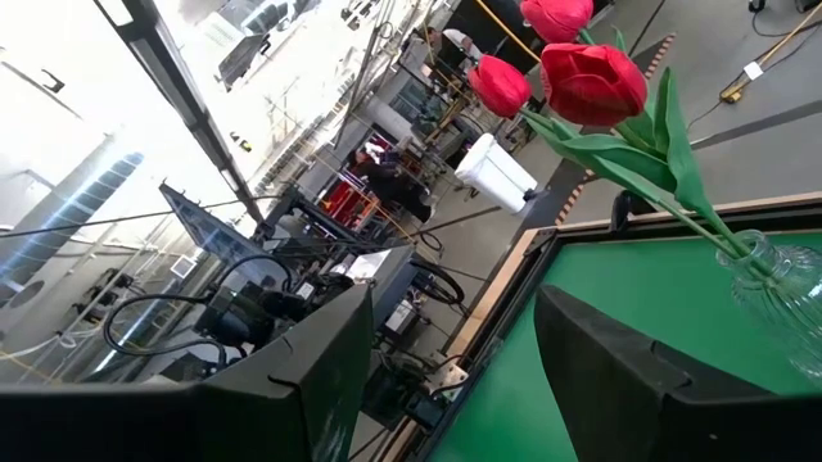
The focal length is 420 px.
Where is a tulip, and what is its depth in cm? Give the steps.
Location: (497, 82)
Edges: (479, 65), (521, 107)
Span in the image = √((521 - 479)² + (107 - 65)²) = 59 px
True span ≈ 4.2 cm
Depth = focal length · true span / span in the image = 420 · 4.2 / 59 = 29.9 cm
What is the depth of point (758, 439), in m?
0.044
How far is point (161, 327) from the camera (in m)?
4.455
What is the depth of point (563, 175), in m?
3.304
